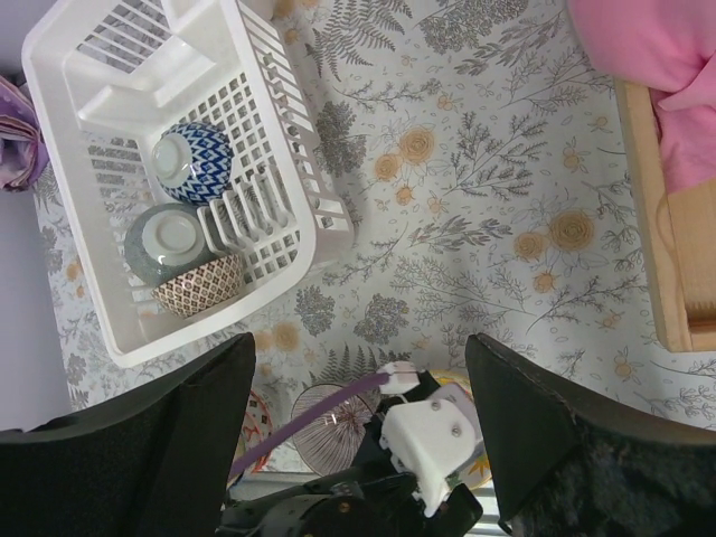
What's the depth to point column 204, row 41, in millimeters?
508
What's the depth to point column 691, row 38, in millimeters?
309
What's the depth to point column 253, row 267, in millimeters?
576
